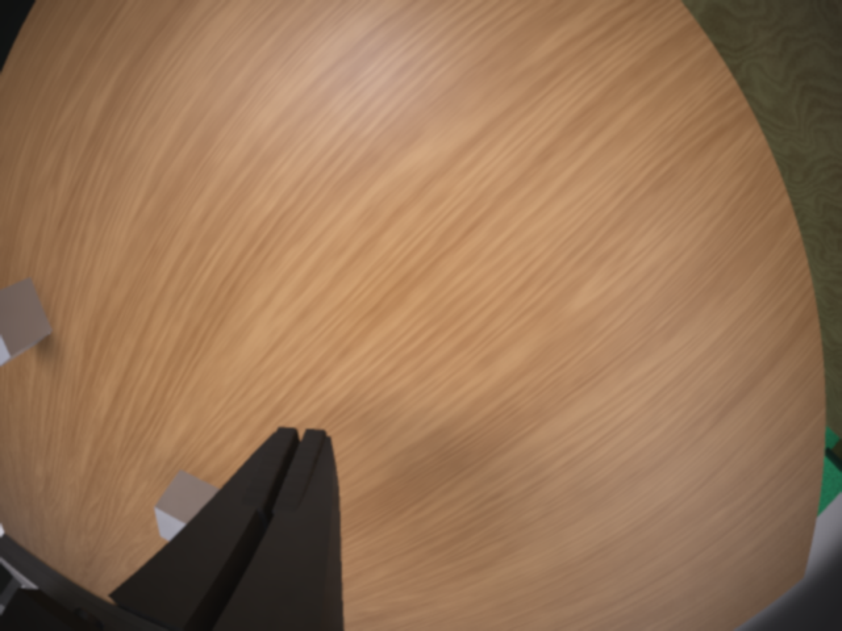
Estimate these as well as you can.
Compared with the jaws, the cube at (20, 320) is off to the left.
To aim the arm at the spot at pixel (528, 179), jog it 2.3 inches to the right and 2.4 inches up.
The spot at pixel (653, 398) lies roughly 4.8 inches from the fingertips.
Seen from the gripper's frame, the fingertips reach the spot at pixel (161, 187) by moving 2.2 inches to the left, 2.6 inches up and 1.4 inches forward.
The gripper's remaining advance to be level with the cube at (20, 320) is 0.9 inches.
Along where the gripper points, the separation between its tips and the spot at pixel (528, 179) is 1.4 inches.
